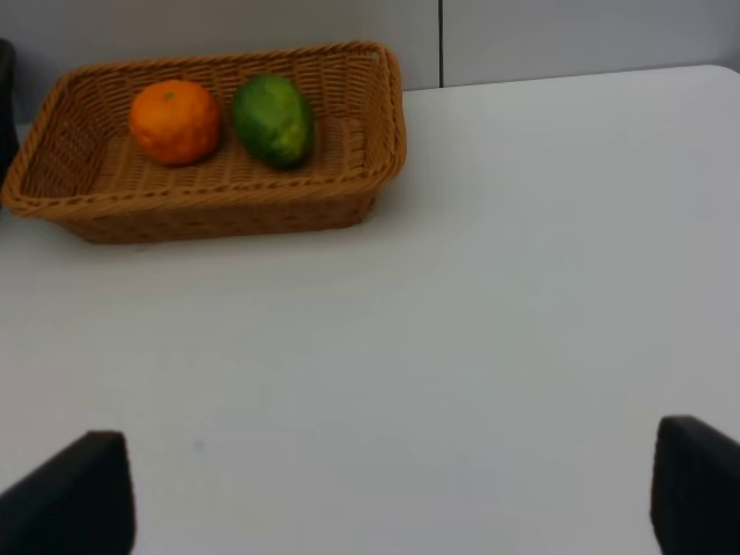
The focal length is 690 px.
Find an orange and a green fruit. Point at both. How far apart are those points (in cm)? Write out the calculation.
Orange: pixel (174, 120), depth ≈ 56.8 cm
Green fruit: pixel (273, 118), depth ≈ 55.6 cm
Difference across the image ≈ 8.2 cm
Depth difference = 56.8 - 55.6 = 1.2 cm
Straight-line distance = √(difference across the image² + depth difference²) = √(8.2² + 1.2²) = 8.3 cm
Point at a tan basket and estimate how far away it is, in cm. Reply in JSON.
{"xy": [81, 174], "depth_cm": 58.8}
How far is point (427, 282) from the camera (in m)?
0.491
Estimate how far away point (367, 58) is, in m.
0.600
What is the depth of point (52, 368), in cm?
46.5
